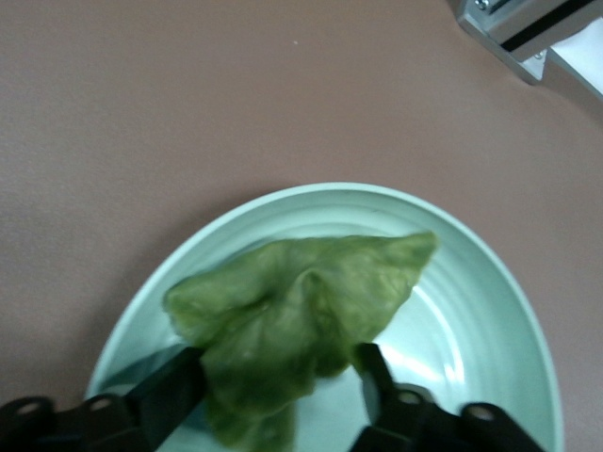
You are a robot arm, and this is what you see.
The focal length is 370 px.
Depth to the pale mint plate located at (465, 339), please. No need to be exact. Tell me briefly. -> Somewhere near 19 centimetres.
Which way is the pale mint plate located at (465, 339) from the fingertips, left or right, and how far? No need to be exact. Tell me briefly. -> Estimate: 10 centimetres to the right.
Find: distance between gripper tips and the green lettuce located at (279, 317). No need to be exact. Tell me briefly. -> About 4 centimetres from the green lettuce located at (279, 317).
